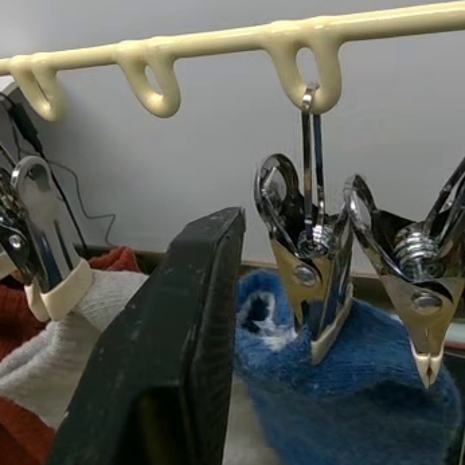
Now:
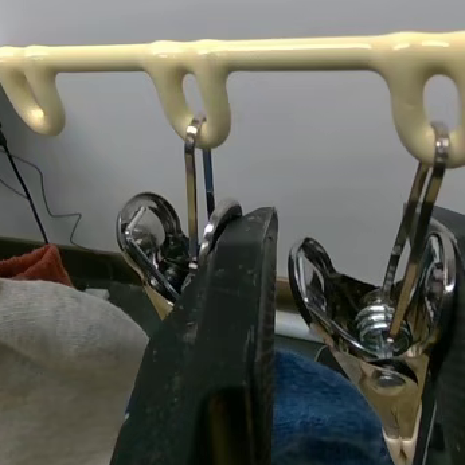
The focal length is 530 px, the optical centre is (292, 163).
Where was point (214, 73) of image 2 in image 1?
moved
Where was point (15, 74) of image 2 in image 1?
moved
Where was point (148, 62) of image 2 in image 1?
moved
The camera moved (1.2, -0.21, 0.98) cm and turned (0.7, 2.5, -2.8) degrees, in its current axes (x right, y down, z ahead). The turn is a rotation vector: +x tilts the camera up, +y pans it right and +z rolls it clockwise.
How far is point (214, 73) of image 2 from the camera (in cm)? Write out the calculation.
Match in image 1: it moved, so can't triangulate
Depth by eye ≈ 8.6 cm
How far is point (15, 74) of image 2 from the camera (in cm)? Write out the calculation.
Match in image 1: it moved, so can't triangulate
Depth by eye ≈ 10.2 cm
